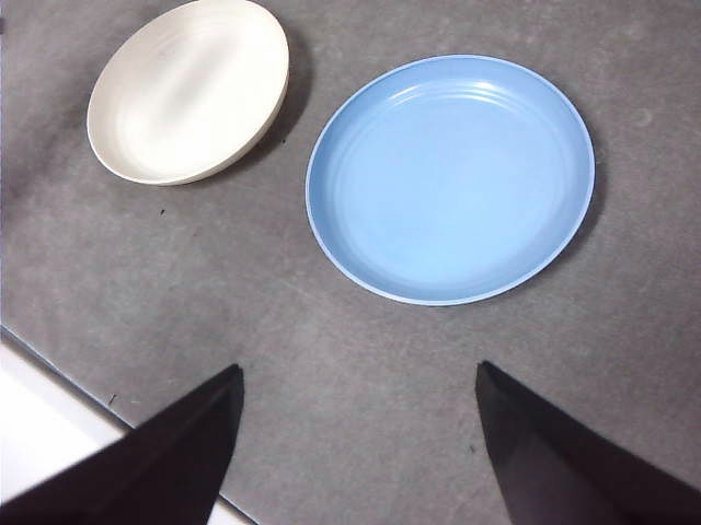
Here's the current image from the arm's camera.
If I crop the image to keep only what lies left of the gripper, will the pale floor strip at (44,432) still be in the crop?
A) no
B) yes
B
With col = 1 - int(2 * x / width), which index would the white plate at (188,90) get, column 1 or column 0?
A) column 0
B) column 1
B
